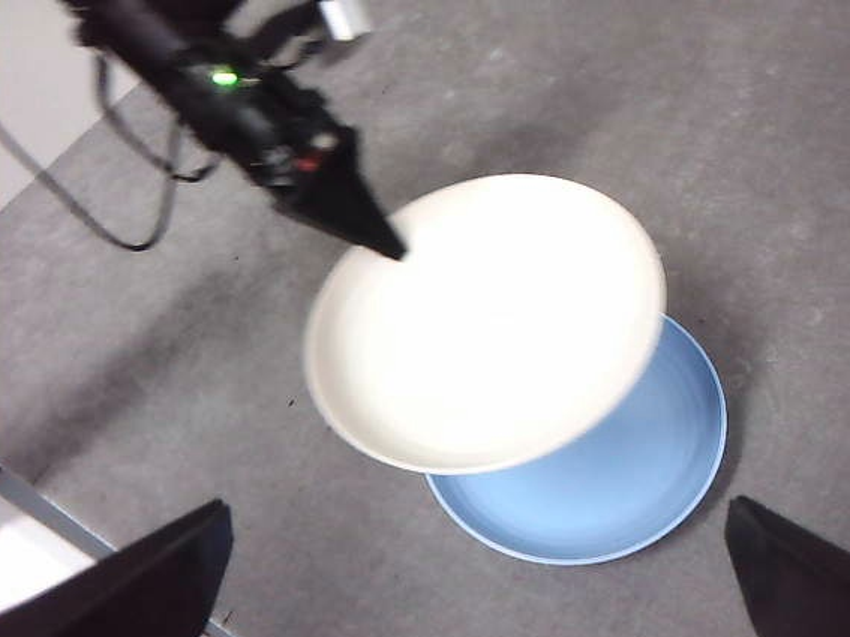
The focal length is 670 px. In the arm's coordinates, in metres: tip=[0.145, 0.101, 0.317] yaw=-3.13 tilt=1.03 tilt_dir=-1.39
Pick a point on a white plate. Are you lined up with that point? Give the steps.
White plate: pixel (471, 355)
Where the gripper would land, going straight down: below the picture
Error right in the picture ≈ -0.057 m
Error up in the picture ≈ 0.182 m
Picture right, in the arm's axes = (cos(yaw), sin(yaw)) = (cos(-3.13), sin(-3.13)) = (-1.000, -0.012)
Picture up, in the arm's axes = (-sin(yaw), cos(yaw)) = (0.012, -1.000)
Move = error right × picture right + error up × picture up = -0.057 × (-1.000, -0.012) + 0.182 × (0.012, -1.000) = (0.059, -0.181) m
Goal = tip + move = (0.145, 0.101) + (0.059, -0.181) = (0.204, -0.080) m
Distance to move = √(0.059² + (-0.181)²) = 0.190 m
Lined up (within 0.02 m)? 0.190 ≥ 0.02, so no
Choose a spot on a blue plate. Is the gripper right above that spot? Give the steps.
Blue plate: pixel (601, 498)
Where the gripper would land, going straight down: below the picture
Error right in the picture ≈ 0.003 m
Error up in the picture ≈ 0.133 m
Picture right, in the arm's axes = (cos(yaw), sin(yaw)) = (cos(-3.13), sin(-3.13)) = (-1.000, -0.012)
Picture up, in the arm's axes = (-sin(yaw), cos(yaw)) = (0.012, -1.000)
Move = error right × picture right + error up × picture up = 0.003 × (-1.000, -0.012) + 0.133 × (0.012, -1.000) = (-0.001, -0.133) m
Goal = tip + move = (0.145, 0.101) + (-0.001, -0.133) = (0.144, -0.032) m
Distance to move = √((-0.001)² + (-0.133)²) = 0.133 m
Lined up (within 0.02 m)? 0.133 ≥ 0.02, so no
